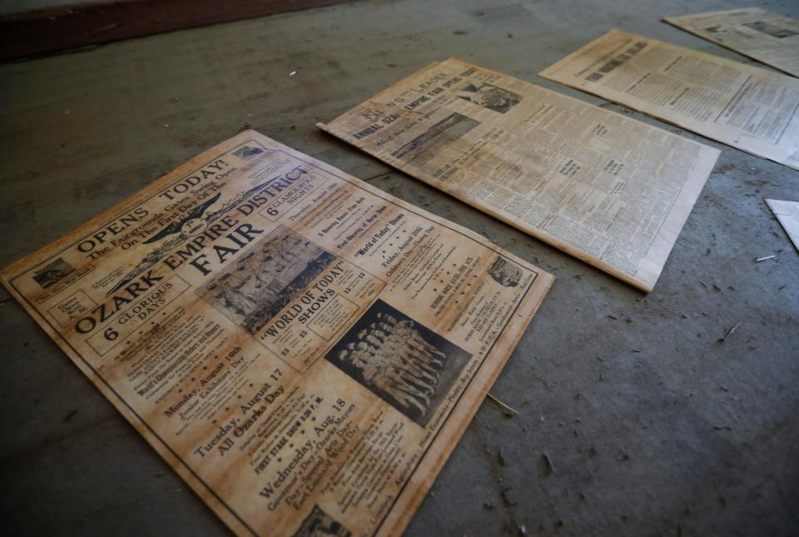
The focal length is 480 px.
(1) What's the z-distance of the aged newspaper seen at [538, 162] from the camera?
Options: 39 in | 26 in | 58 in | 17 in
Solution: 26 in
